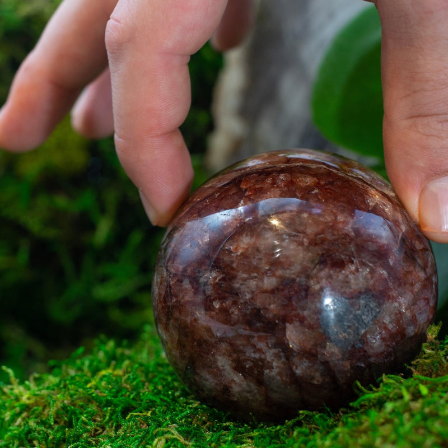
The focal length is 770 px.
Input: Can you tell how far the red hematoid quartz sphere at pixel <291, 284> is from the camera?
1) 31.0 centimetres 2) 15.8 centimetres
Output: 2
Input: From this vantage point, how far off is pixel <196, 329>?
1) 16.5 centimetres 2) 8.6 centimetres
Output: 1
Input: Less than 50 centimetres from the camera: is that where the blurred green leaf at pixel <352, 87> is?
1) Yes 2) No
Output: 1
Input: Say whether pixel <21, 50> is located less than 70 centimetres from the camera that shot this.
1) No 2) Yes
Output: 2
Input: distance camera pixel <425, 316>
1) 64.4 centimetres 2) 16.5 centimetres 3) 32.6 centimetres 4) 8.4 centimetres
Output: 2
Input: How far does pixel <392, 362> lie from the point of view of this shot?
1) 16.1 centimetres 2) 25.6 centimetres
Output: 1
Input: how far apart the blurred green leaf at pixel <352, 87> and the red hematoid quartz sphere at pixel <291, 284>
1) 16.1 centimetres 2) 9.3 centimetres
Output: 2
